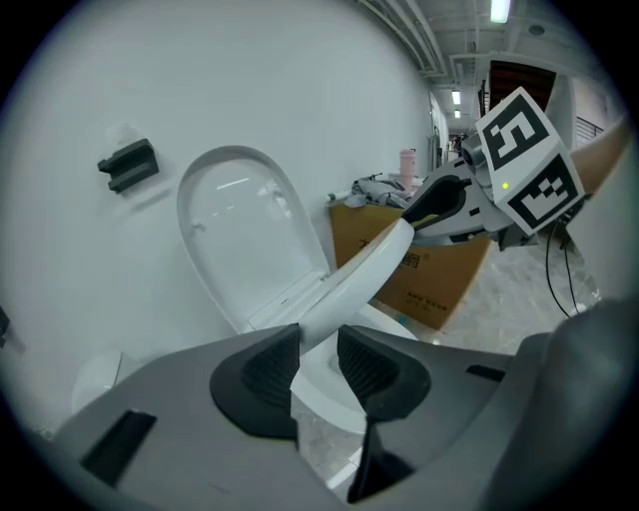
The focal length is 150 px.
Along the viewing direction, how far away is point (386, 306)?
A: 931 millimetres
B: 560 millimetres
A
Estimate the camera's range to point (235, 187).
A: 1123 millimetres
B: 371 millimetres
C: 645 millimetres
B
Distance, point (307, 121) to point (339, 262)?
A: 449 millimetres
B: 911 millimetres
B
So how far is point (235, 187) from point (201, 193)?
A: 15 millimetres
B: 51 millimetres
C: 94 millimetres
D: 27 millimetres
C
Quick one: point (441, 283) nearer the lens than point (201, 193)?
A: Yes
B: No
B
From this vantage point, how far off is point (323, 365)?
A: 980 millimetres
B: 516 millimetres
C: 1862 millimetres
B
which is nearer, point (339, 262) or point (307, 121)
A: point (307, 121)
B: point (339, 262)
A
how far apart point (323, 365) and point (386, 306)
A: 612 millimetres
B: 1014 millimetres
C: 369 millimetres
A
